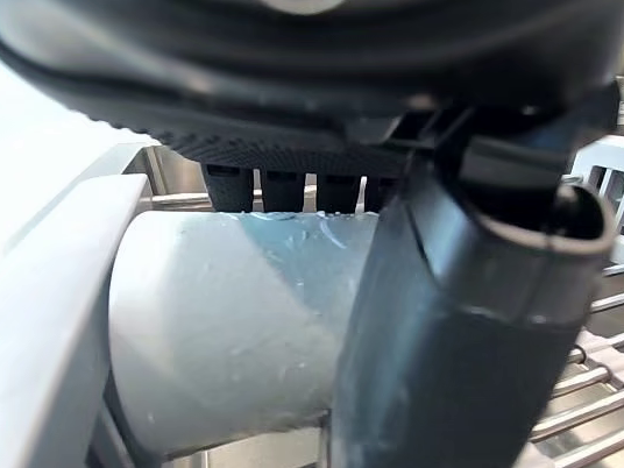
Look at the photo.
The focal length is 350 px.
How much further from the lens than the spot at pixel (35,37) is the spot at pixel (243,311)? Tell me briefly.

Depth difference is 1.1 in.

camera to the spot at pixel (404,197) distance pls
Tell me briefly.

Maybe 2.4 in.

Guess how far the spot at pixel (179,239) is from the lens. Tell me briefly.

The depth is 3.5 in.

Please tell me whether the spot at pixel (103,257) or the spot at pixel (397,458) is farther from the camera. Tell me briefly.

The spot at pixel (103,257) sits farther back.

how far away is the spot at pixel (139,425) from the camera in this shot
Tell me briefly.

3.2 in, roughly.

